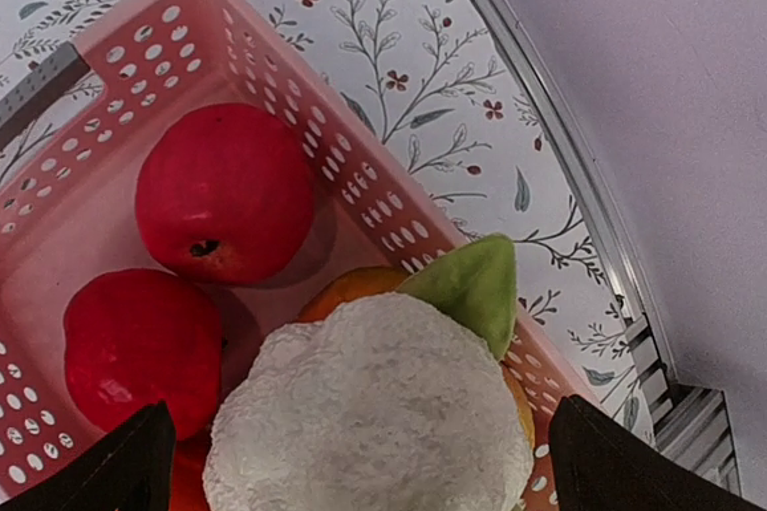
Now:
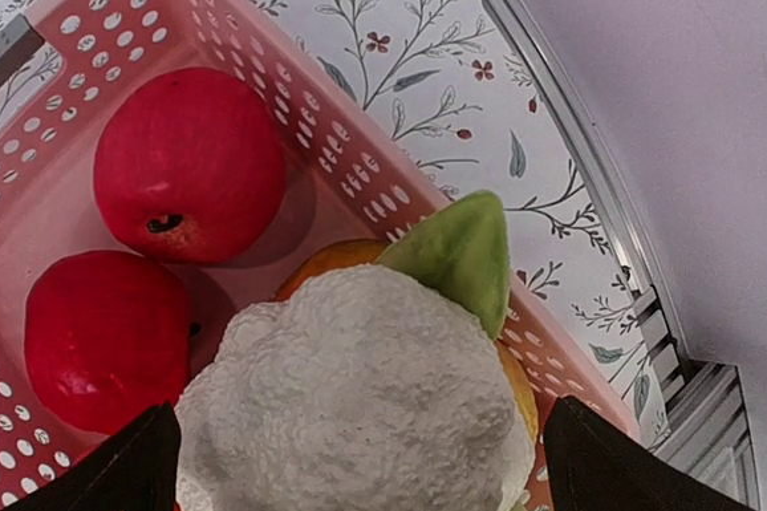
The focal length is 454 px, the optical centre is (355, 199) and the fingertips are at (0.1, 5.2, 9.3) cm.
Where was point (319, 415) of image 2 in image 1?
[355, 422]
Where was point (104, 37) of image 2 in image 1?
[144, 66]
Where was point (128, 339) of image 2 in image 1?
[169, 352]
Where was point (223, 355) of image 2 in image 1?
[261, 369]
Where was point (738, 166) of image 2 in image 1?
[727, 203]
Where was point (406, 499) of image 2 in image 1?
[427, 494]
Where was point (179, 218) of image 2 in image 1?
[217, 243]
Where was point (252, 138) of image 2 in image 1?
[289, 174]
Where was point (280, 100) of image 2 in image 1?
[310, 136]
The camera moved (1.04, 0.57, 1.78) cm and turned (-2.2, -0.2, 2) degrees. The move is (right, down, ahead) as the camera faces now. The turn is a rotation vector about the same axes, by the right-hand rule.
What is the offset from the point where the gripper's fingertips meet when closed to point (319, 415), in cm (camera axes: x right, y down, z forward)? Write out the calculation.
Match in image 1: (355, 422)
Lens distortion: too large to triangulate
Depth ~ 9.3 cm
Right of the camera ~ -0.8 cm
Down from the camera ~ 4.8 cm
From the fingertips = (right, down, depth) - fingertips = (-0.8, 4.8, 9.3) - (0.1, 5.2, 9.3) = (-0.9, -0.4, 0.0) cm
Would the fingertips close on that exact spot? yes
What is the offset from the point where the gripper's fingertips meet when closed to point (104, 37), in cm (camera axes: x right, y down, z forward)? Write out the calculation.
Match in image 1: (144, 66)
Lens distortion: too large to triangulate
Depth ~ 16.8 cm
Right of the camera ~ -11.0 cm
Down from the camera ~ -7.0 cm
From the fingertips = (right, down, depth) - fingertips = (-11.0, -7.0, 16.8) - (0.1, 5.2, 9.3) = (-11.1, -12.2, 7.5) cm
Would the fingertips close on that exact spot? no
